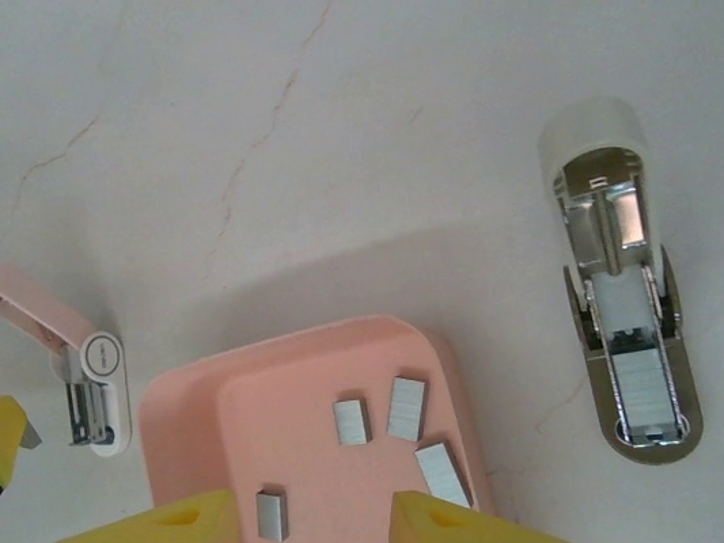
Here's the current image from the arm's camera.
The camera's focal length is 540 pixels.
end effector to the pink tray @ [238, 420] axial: 13 cm
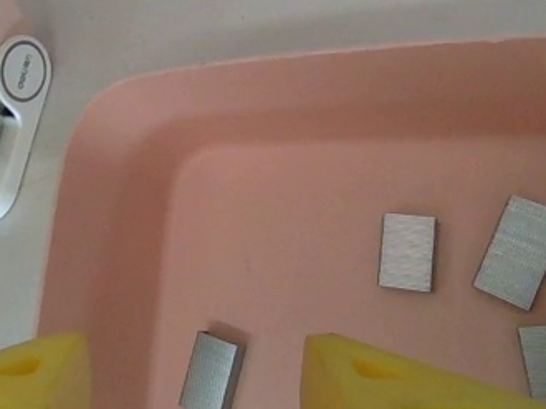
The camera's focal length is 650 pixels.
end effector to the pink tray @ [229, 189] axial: 9 cm
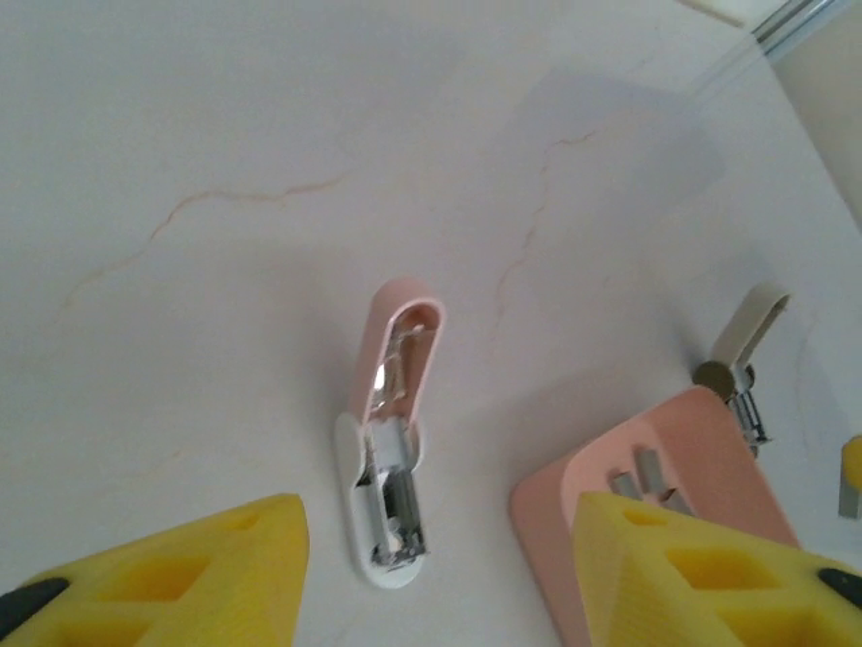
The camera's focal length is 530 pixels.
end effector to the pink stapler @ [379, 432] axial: 9 cm
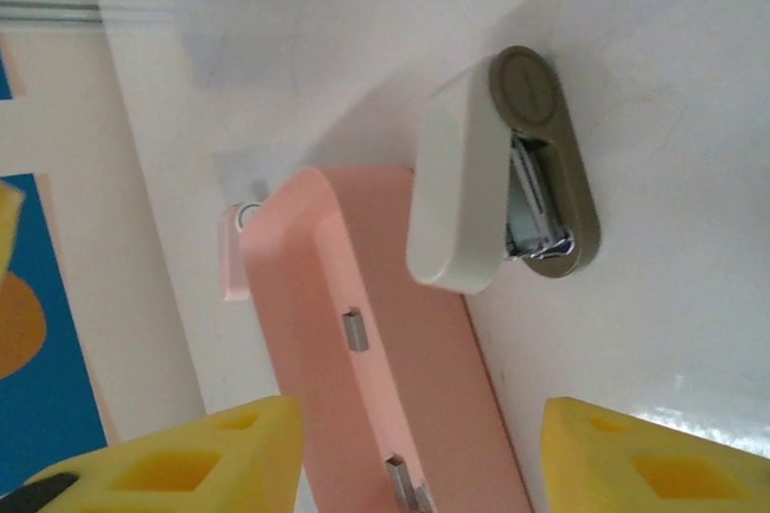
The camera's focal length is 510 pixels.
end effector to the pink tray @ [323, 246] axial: 19 cm
